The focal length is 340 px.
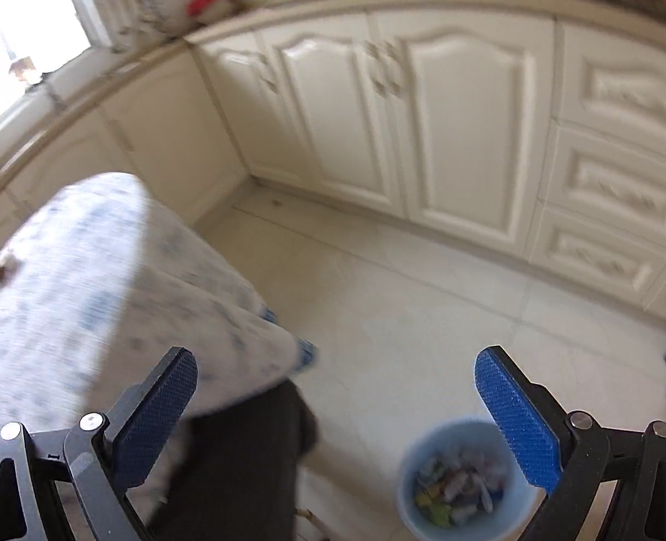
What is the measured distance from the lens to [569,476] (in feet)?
0.157

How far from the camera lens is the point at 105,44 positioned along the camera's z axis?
104.1 cm

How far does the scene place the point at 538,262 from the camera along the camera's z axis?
2.620 feet

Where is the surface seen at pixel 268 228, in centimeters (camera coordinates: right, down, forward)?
(-24.8, -16.1, 127.4)

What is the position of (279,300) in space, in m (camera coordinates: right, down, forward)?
(-0.167, 0.095, 1.048)

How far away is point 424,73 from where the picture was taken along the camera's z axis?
1.992 ft

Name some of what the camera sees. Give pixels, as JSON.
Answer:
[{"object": "dark chair", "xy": [232, 483]}]

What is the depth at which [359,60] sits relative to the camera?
2.215 ft

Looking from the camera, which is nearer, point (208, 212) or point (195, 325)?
point (195, 325)

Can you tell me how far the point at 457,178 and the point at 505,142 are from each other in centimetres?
18.1

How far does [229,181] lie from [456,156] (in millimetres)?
963

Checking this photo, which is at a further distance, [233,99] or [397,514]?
[233,99]

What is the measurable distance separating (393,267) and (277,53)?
0.720m

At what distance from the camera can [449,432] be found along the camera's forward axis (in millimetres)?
516

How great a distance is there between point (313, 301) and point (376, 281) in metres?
0.197

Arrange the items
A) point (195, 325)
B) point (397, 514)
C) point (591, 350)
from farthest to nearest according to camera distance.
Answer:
point (591, 350) > point (397, 514) > point (195, 325)

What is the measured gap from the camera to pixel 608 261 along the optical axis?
2.049ft

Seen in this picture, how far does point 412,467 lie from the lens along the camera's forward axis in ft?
1.602
